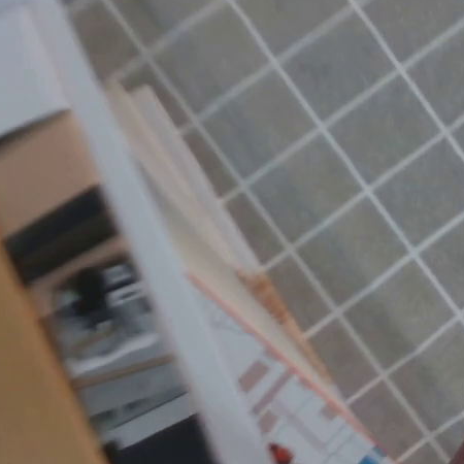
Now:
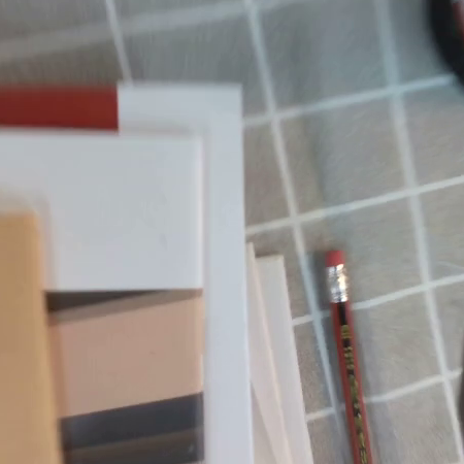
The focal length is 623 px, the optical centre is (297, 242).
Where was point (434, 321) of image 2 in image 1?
[284, 86]
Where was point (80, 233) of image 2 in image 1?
out of view
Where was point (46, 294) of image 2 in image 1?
out of view
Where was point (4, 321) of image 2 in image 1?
out of view
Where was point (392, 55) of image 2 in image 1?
out of view
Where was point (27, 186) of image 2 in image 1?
out of view
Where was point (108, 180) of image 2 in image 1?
out of view
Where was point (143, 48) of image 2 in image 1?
out of view
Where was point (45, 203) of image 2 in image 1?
out of view
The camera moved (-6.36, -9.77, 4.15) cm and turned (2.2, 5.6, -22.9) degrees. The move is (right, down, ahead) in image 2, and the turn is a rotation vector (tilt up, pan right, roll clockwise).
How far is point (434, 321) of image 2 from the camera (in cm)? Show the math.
Same point in image 1: (284, 86)
Lens distortion: small
Corrected for the turn = (284, 86) rotated by (-2.2, -5.6, 22.9) degrees = (282, 106)
Shift in y = 106 - 321 = -215 px
Pixels from centre = 106 - 242 = -136 px
Depth = (focal length * move down - pixels from centre * move ahead) / shift = (623 * (-9.77) - (-136) * 4.15) / (-215) = (-6086.71 - (-564.4)) / (-215) = -5522.31 / (-215) = 25.7 cm
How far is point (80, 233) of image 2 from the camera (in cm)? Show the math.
Same point in image 1: out of view, so can't triangulate
Depth ≈ 20.3 cm
